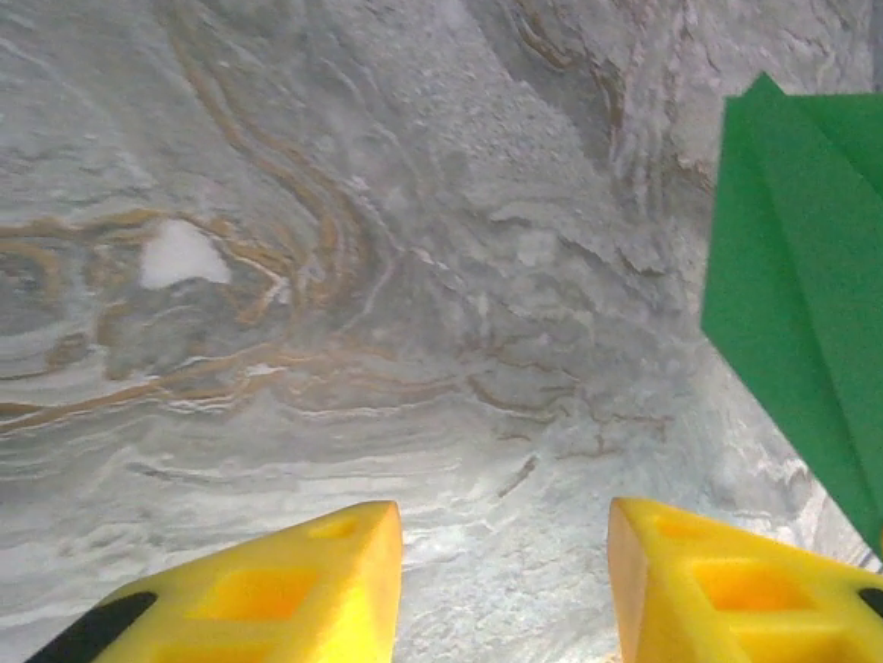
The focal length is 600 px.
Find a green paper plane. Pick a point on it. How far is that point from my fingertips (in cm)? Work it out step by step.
Where the fingertips would meet: pixel (502, 532), depth ≈ 9.3 cm
Green paper plane: pixel (839, 272), depth ≈ 21.2 cm
Forward = object depth - fingertip depth = 21.2 - 9.3 = 11.9 cm
Right of the fingertips ≈ 12.3 cm
Down from the fingertips ≈ -4.8 cm
Total distance = √(forward² + right² + down²) = √(11.9² + 12.3² + (-4.8)²) = 17.8 cm
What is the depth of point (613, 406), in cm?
28.1
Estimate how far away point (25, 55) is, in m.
0.13
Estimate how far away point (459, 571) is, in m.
0.22
